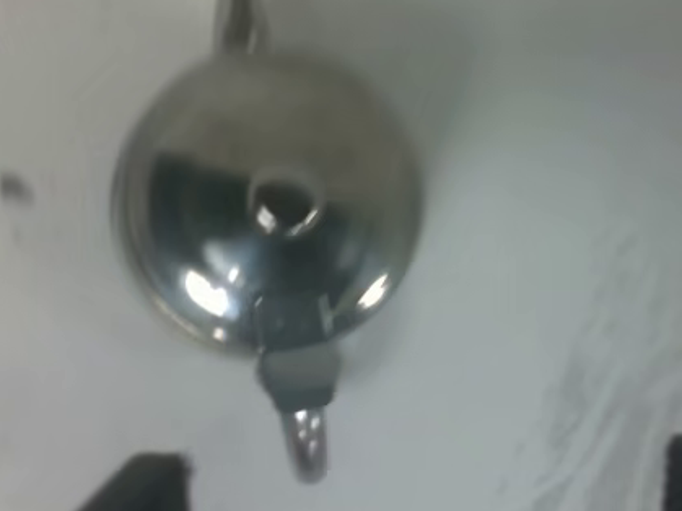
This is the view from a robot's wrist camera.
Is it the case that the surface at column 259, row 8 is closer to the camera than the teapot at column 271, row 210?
no
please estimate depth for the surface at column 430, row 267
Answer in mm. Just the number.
334
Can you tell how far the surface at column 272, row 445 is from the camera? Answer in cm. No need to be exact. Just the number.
33
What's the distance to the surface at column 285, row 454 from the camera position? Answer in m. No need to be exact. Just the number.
0.33
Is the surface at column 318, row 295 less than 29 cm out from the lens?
yes
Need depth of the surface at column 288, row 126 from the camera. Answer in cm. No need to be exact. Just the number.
23
